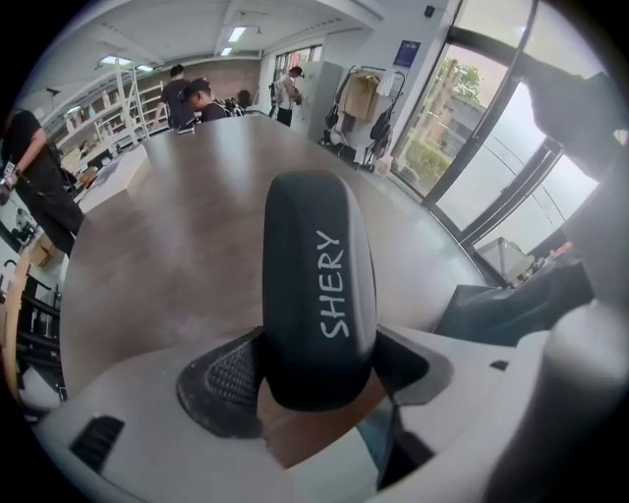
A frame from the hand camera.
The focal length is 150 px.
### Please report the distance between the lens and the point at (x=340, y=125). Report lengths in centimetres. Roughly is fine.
195 centimeters.

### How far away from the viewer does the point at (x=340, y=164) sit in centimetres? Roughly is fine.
41 centimeters.

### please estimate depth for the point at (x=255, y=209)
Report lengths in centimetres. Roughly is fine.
24 centimeters.

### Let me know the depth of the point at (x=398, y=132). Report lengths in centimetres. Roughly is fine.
169 centimeters.

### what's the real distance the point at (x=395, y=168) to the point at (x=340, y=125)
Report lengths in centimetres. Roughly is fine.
117 centimeters.

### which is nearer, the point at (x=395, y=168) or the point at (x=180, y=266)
The point at (x=180, y=266).

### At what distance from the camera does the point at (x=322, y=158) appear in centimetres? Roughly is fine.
41 centimeters.

